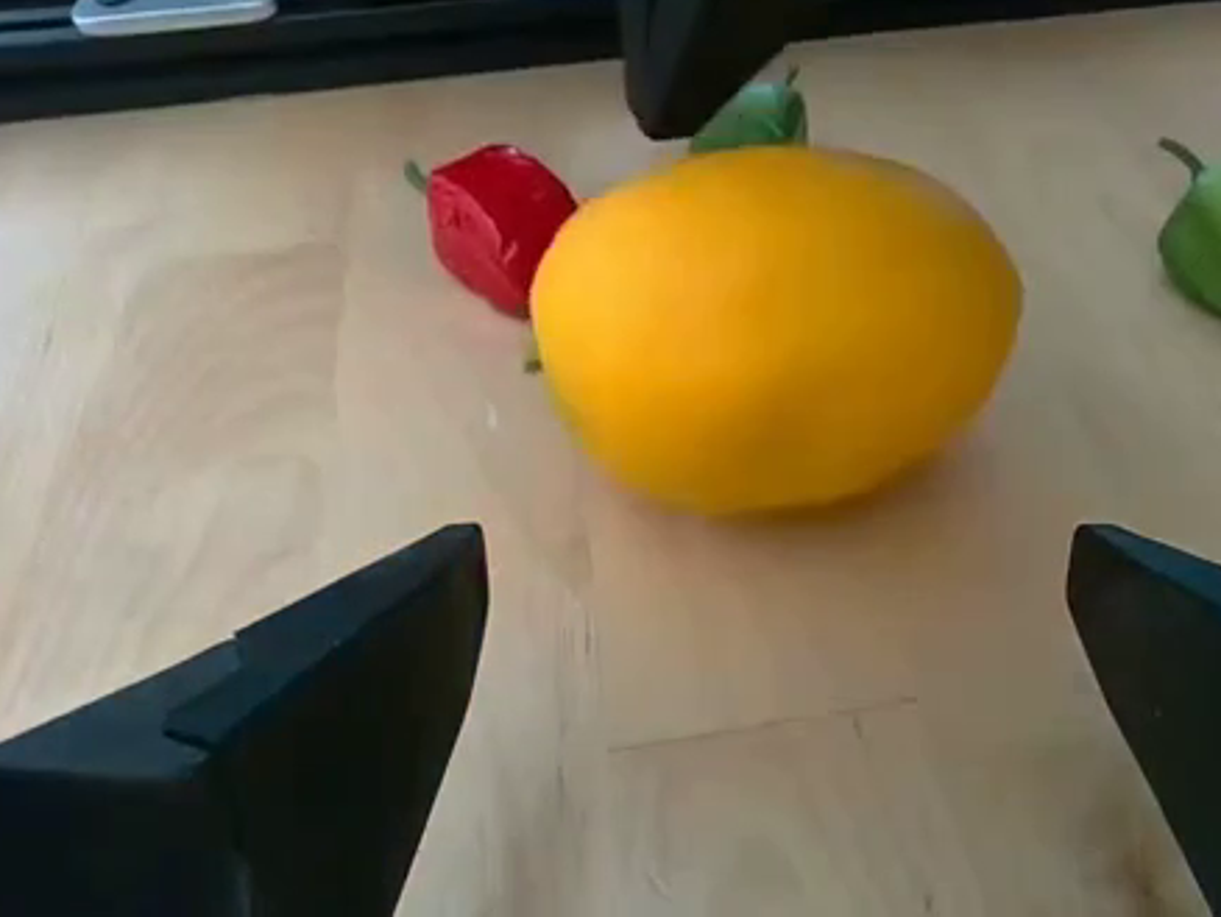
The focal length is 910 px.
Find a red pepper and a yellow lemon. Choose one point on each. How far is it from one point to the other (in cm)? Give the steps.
Red pepper: at (500, 196), depth ≈ 17.0 cm
Yellow lemon: at (779, 291), depth ≈ 11.3 cm
Difference in the image plane ≈ 5.4 cm
Depth difference = 17.0 - 11.3 = 5.7 cm
Straight-line distance = √(difference in the image plane² + depth difference²) = √(5.4² + 5.7²) = 7.9 cm
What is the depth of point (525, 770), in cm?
12.3
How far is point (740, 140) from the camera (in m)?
0.178
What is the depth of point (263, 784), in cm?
6.4
